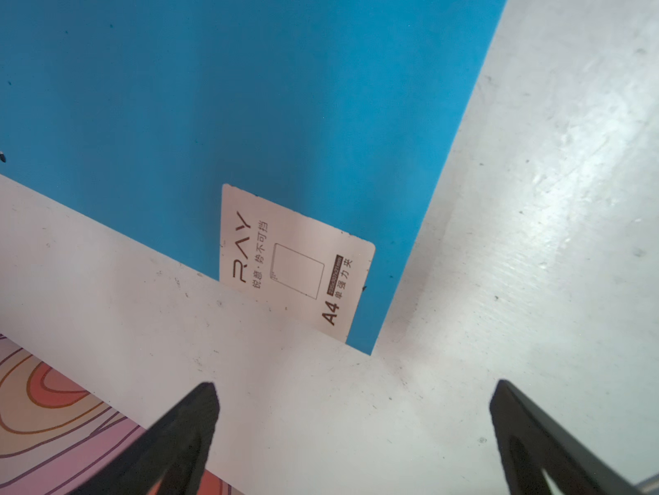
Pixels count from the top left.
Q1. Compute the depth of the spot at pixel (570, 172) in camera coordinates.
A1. Estimated at 97 mm.

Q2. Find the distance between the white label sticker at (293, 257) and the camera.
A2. Maybe 136 mm.

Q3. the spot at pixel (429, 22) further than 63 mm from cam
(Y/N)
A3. Y

